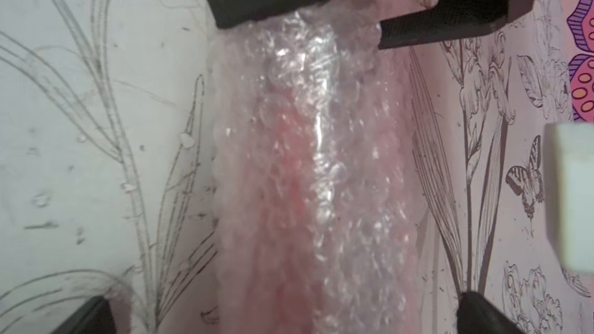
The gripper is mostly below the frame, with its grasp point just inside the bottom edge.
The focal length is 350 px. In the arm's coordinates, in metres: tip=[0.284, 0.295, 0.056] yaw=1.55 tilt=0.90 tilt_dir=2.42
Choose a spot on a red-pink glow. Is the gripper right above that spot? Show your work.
Red-pink glow: at (280, 242)
Going straight down, the gripper lands at: (279, 313)
Offset right in the picture ≈ 0.001 m
Offset up in the picture ≈ 0.018 m
Picture right, in the arm's axes = (cos(yaw), sin(yaw)) = (cos(1.55), sin(1.55)) = (0.021, 1.000)
Picture up, in the arm's axes = (-sin(yaw), cos(yaw)) = (-1.000, 0.021)
Move = offset right * picture right + offset up * picture up = 0.001 * (0.021, 1.000) + 0.018 * (-1.000, 0.021) = (-0.018, 0.001) m
New position = tip + move = (0.284, 0.295) + (-0.018, 0.001) = (0.266, 0.296) m
Length of the move = sqrt((-0.018)^2 + 0.001^2) = 0.018 m
Lined up (within 0.02 m)? 0.018 < 0.02, so yes
